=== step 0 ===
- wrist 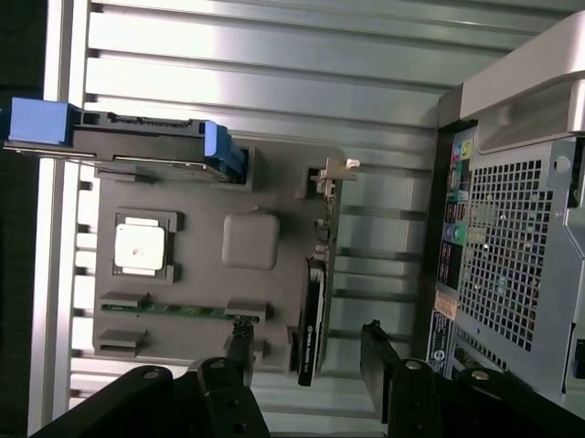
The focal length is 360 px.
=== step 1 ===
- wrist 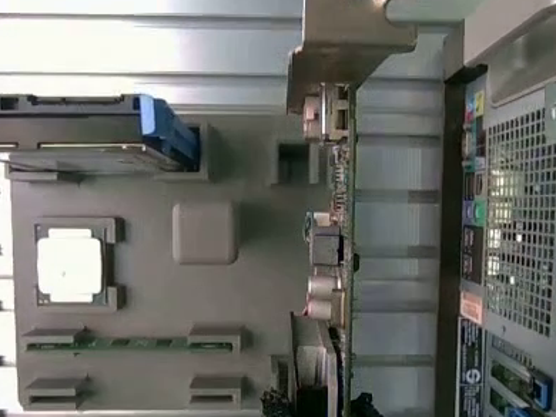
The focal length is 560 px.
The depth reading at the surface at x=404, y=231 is 40.1cm.
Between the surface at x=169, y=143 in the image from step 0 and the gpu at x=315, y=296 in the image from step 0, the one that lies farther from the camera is the gpu at x=315, y=296 in the image from step 0.
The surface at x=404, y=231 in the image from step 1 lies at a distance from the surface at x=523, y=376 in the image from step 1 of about 14.1cm.
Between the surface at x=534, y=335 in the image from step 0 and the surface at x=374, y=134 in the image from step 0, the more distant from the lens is the surface at x=374, y=134 in the image from step 0.
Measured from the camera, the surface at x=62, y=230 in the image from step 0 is 32.9cm away.
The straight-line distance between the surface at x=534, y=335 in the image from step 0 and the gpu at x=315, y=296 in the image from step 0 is 13.2cm.
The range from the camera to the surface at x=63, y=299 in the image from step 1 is 37.8cm.
